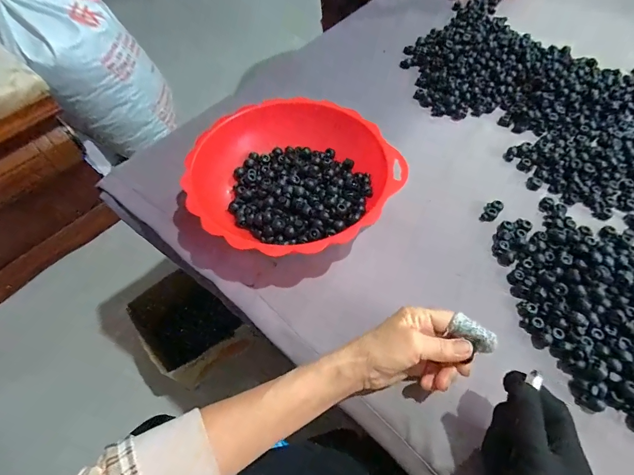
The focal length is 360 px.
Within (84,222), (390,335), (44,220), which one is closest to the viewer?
(390,335)

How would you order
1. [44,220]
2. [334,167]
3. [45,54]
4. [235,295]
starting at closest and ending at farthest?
[235,295] → [334,167] → [45,54] → [44,220]

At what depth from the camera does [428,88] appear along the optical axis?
0.610 meters

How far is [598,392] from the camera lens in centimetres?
33.7

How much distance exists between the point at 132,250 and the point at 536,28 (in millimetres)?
1290

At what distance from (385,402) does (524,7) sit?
890mm

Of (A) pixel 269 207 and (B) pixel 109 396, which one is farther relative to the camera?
(B) pixel 109 396

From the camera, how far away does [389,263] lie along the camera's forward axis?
1.388 ft

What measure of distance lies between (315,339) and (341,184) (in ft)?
0.641

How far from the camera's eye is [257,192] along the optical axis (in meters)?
0.465

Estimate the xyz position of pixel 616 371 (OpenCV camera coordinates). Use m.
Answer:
(0.288, 0.129, 0.343)

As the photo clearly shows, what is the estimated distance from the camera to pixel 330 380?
31.1cm

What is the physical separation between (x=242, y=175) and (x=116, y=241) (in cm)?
90.6

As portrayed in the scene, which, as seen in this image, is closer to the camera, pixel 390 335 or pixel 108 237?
pixel 390 335

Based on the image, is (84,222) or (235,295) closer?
(235,295)

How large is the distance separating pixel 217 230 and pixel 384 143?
0.228 m

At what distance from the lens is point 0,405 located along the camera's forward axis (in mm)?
927

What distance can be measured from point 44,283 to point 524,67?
1374 millimetres

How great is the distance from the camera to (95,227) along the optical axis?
1204mm

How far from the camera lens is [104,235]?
3.824ft

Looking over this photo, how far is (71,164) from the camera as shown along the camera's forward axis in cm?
98.3

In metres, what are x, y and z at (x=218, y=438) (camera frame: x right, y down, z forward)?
(-0.081, 0.166, 0.294)

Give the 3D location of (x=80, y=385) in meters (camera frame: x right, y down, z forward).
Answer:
(-0.714, 0.446, 1.075)
